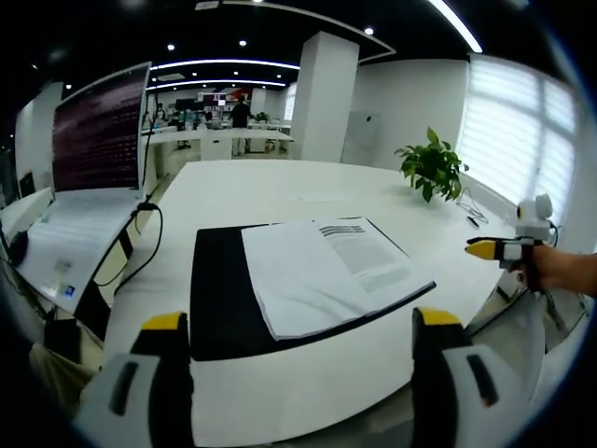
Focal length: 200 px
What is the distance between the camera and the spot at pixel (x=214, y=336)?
About 22.3 cm

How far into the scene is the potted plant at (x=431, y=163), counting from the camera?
About 78.1 cm

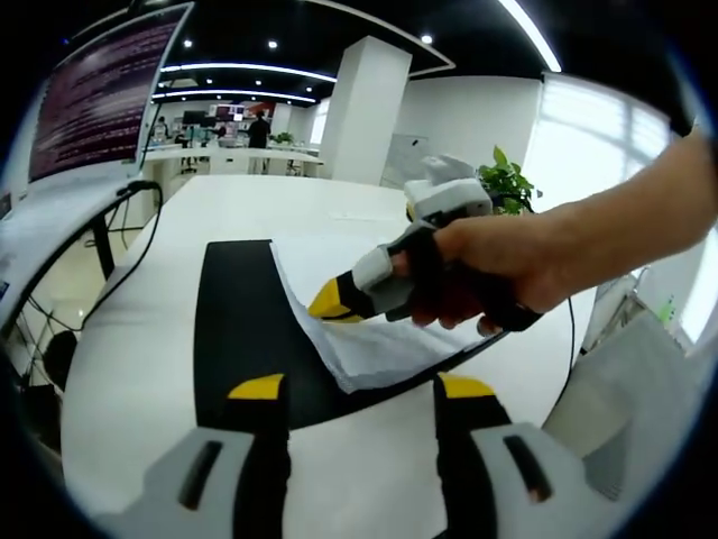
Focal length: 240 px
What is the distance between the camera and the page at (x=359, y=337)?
About 23.2 cm

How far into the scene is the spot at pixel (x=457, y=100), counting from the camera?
About 254.3 cm

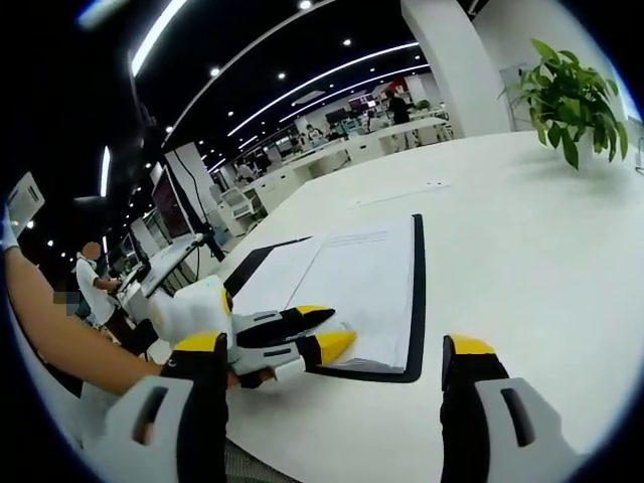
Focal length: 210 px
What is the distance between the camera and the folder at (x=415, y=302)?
About 23.0 cm

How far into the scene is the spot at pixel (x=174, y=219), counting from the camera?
About 57.5 cm

